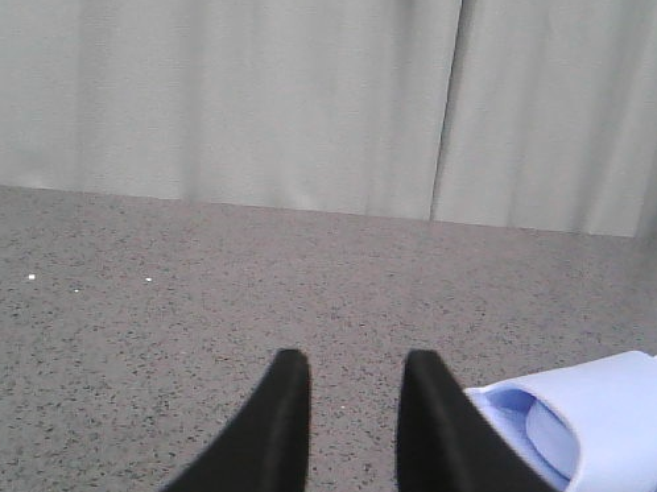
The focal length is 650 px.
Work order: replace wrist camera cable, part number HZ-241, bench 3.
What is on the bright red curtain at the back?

The curtain at the back is not red; it is whitish grey.

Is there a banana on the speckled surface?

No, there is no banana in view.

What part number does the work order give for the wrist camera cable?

HZ-241

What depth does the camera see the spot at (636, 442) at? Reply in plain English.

260 mm from the camera.

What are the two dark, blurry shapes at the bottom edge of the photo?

The gripper's fingers

